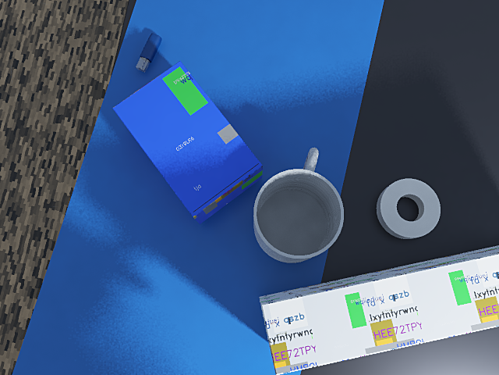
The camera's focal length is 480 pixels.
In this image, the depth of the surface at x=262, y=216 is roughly 22.5 in.
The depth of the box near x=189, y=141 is 20.8 in.
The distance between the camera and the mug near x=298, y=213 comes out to 22.5 in.
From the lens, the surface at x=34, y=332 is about 21.7 in away.
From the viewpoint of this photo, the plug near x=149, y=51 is 23.8 in away.
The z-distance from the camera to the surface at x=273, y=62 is 24.1 in.
